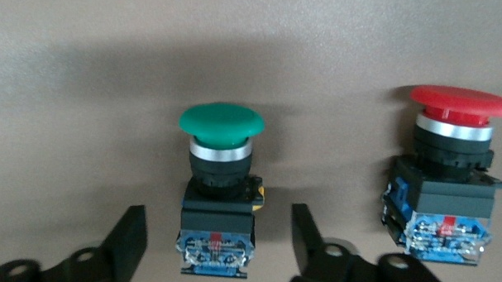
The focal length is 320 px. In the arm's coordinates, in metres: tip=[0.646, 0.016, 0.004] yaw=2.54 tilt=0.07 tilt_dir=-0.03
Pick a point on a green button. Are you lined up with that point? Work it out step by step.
Green button: pixel (221, 186)
Spot straight below the gripper: (218, 216)
Error right in the image ≈ 0.004 m
Error up in the image ≈ 0.023 m
Image right, in the arm's axes = (cos(yaw), sin(yaw)) = (cos(2.54), sin(2.54)) = (-0.824, 0.566)
Image up, in the arm's axes = (-sin(yaw), cos(yaw)) = (-0.566, -0.824)
Move = error right × image right + error up × image up = 0.004 × (-0.824, 0.566) + 0.023 × (-0.566, -0.824) = (-0.016, -0.017) m
Target = tip + move = (0.646, 0.016) + (-0.016, -0.017) = (0.630, -0.001) m
Distance to move = √((-0.016)² + (-0.017)²) = 0.023 m
Lined up (within 0.02 m)? 0.023 ≥ 0.02, so no
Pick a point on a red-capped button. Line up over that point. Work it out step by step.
Red-capped button: pixel (447, 164)
Spot straight below the gripper: (218, 216)
Error right in the image ≈ 0.103 m
Error up in the image ≈ 0.033 m
Image right, in the arm's axes = (cos(yaw), sin(yaw)) = (cos(2.54), sin(2.54)) = (-0.824, 0.566)
Image up, in the arm's axes = (-sin(yaw), cos(yaw)) = (-0.566, -0.824)
Move = error right × image right + error up × image up = 0.103 × (-0.824, 0.566) + 0.033 × (-0.566, -0.824) = (-0.104, 0.031) m
Target = tip + move = (0.646, 0.016) + (-0.104, 0.031) = (0.542, 0.047) m
Distance to move = √((-0.104)² + 0.031²) = 0.109 m
Lined up already (within 0.02 m)? 0.109 ≥ 0.02, so no
